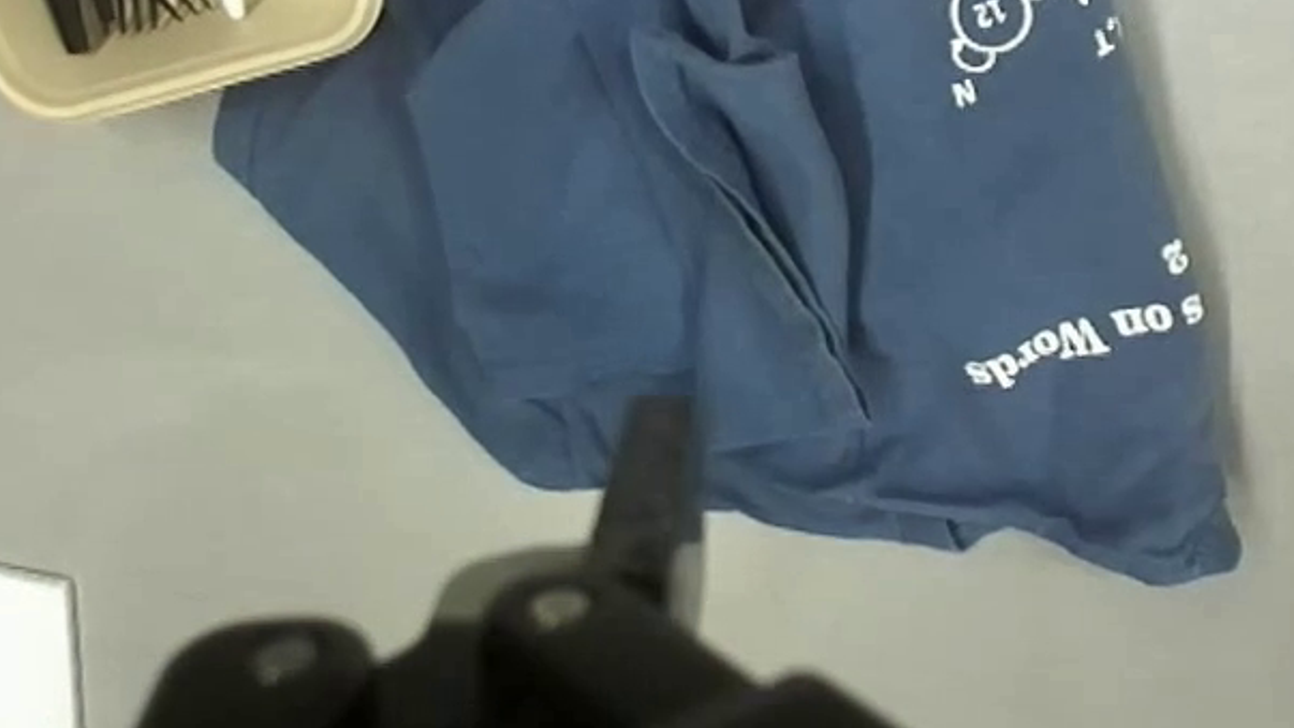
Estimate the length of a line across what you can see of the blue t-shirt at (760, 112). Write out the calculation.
True size ≈ 32.2 cm
Opposite edges: (309, 255), (1116, 1)
Size in the image = √((1116 − 309)² + (255 − 1)²) = 846 px
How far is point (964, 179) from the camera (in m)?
0.57
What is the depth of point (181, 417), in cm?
66.4
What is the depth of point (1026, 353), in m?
0.59
